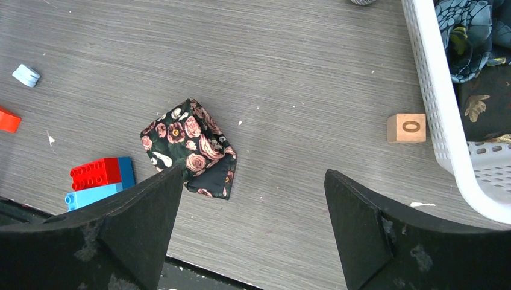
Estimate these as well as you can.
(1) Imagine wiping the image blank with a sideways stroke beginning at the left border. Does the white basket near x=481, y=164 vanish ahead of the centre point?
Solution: no
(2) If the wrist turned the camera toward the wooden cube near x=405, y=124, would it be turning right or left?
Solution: right
